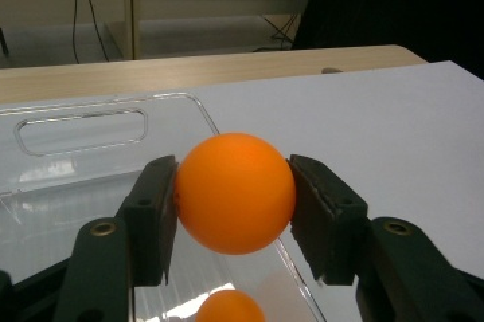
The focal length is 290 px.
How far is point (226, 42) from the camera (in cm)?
198.5
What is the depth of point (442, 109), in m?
0.41
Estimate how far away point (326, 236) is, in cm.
7.0
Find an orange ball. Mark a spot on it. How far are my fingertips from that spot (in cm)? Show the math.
Where the fingertips would meet: pixel (229, 180), depth ≈ 11.4 cm
Orange ball: pixel (233, 193), depth ≈ 7.3 cm
Forward = object depth - fingertip depth = 7.3 - 11.4 = -4.1 cm
Right of the fingertips ≈ -0.2 cm
Down from the fingertips ≈ 0.1 cm
Straight-line distance = √(forward² + right² + down²) = √((-4.1)² + (-0.2)² + 0.1²) = 4.1 cm
